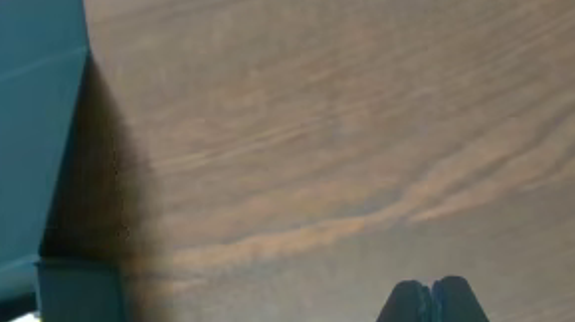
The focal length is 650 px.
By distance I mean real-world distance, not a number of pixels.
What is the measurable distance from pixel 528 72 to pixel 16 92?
37.0cm

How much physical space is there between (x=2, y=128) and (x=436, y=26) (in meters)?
0.310

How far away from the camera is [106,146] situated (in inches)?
19.83

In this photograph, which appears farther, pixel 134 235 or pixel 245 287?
pixel 134 235

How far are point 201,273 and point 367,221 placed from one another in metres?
0.116

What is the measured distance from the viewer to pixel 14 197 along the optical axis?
1.448ft

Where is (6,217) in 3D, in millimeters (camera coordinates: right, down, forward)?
(-163, 32, 434)

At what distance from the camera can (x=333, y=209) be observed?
439mm

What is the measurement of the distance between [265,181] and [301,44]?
0.332ft

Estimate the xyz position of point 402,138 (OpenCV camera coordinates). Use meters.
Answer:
(0.078, -0.015, 0.432)

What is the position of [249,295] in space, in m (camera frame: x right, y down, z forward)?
(-0.022, 0.086, 0.446)

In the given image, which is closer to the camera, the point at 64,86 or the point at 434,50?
the point at 434,50

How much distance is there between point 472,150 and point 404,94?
0.200 ft

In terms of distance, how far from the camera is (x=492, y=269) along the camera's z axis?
1.301 feet

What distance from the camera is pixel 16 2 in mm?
555

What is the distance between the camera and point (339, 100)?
1.481 ft

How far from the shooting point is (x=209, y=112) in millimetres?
482

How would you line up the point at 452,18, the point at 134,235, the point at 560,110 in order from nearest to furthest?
the point at 560,110
the point at 452,18
the point at 134,235

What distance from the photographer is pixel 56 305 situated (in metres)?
0.411

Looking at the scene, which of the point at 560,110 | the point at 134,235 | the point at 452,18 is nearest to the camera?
the point at 560,110

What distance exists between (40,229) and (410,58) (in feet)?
0.820

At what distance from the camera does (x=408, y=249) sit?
41.7 cm

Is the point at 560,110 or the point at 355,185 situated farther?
the point at 355,185
